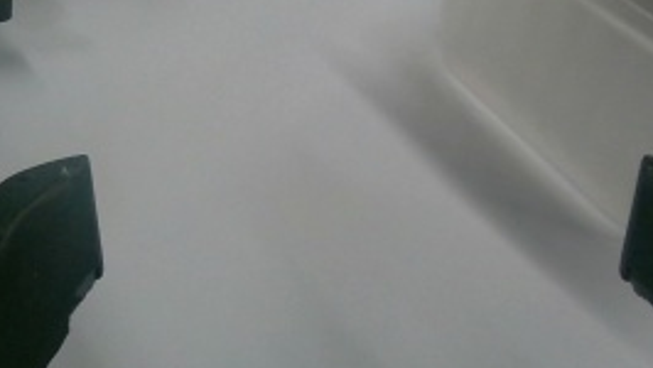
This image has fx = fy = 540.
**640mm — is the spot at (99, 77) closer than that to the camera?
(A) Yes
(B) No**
A

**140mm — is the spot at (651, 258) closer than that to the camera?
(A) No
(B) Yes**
B

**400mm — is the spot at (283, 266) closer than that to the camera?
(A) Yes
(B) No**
A

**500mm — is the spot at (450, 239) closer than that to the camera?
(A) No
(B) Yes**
B

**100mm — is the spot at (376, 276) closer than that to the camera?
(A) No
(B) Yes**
A

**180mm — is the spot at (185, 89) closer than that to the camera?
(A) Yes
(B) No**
B

